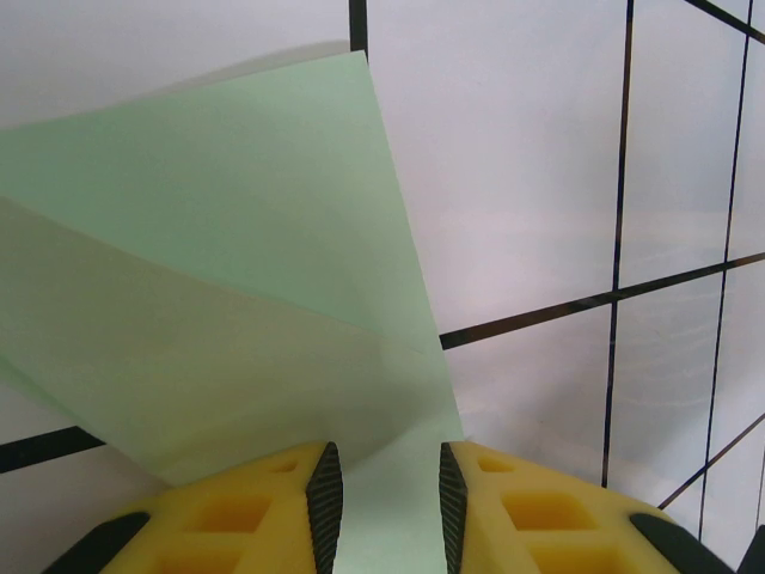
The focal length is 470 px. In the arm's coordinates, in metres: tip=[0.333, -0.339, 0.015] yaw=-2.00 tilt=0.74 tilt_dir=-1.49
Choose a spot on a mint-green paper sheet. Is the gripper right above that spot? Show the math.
Mint-green paper sheet: at (213, 299)
Spot straight below the gripper: (364, 448)
Gap right in the image ≈ -0.030 m
Gap up in the image ≈ 0.035 m
Image right, in the arm's axes = (cos(yaw), sin(yaw)) = (cos(-2.00), sin(-2.00)) = (-0.416, -0.909)
Image up, in the arm's axes = (-sin(yaw), cos(yaw)) = (0.909, -0.416)
Move = gap right * image right + gap up * image up = -0.030 * (-0.416, -0.909) + 0.035 * (0.909, -0.416) = (0.044, 0.013) m
Goal = tip + move = (0.333, -0.339) + (0.044, 0.013) = (0.377, -0.326) m
Distance to move = sqrt(0.044^2 + 0.013^2) = 0.046 m
Lined up (within 0.02 m)? 0.046 >= 0.02, so no
